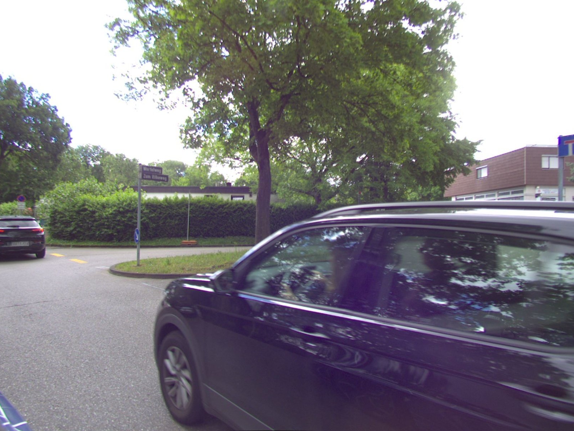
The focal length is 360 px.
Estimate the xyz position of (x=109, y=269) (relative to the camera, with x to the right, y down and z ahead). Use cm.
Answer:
(-526, 155, 1047)

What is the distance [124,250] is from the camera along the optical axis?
17.5 meters

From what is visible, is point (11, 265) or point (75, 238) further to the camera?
point (75, 238)

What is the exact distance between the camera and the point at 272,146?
1290 cm

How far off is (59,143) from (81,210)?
1148 inches

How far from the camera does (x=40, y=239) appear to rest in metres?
12.3

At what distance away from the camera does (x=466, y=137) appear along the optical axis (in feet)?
99.1

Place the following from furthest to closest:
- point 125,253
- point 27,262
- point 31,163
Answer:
point 31,163 → point 125,253 → point 27,262

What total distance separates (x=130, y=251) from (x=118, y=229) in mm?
3556

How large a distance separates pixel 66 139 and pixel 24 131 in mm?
5072

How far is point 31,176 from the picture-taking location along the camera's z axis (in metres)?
40.9

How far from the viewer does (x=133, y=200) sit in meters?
19.9

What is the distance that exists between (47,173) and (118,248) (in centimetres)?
2929

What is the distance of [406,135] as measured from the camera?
43.1 ft

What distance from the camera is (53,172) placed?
43848 millimetres

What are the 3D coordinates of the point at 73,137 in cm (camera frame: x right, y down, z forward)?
(-2871, -1025, 4696)

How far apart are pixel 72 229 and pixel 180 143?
8674mm

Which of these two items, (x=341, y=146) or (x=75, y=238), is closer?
(x=341, y=146)

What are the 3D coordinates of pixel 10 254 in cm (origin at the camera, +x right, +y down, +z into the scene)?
(-935, 128, 1177)

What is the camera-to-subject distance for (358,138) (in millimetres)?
15787

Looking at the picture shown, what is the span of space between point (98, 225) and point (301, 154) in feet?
41.7

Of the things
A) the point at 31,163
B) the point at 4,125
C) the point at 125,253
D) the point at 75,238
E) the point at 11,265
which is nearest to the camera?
the point at 11,265

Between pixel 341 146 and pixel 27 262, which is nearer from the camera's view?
pixel 27 262
